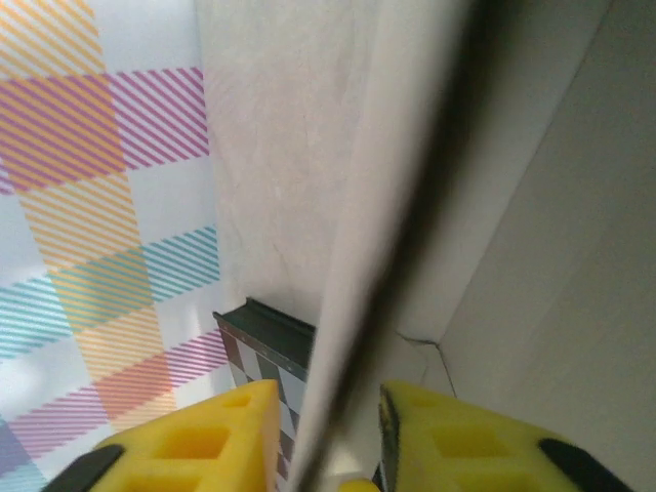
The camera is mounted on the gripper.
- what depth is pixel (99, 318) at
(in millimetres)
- 442 millimetres
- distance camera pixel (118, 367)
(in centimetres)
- 49.5 centimetres
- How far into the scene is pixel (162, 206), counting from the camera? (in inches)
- 16.4 inches
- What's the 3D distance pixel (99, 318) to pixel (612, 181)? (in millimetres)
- 472 millimetres
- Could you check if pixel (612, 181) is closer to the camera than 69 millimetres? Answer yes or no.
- No
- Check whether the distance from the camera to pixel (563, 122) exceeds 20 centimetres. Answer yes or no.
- No
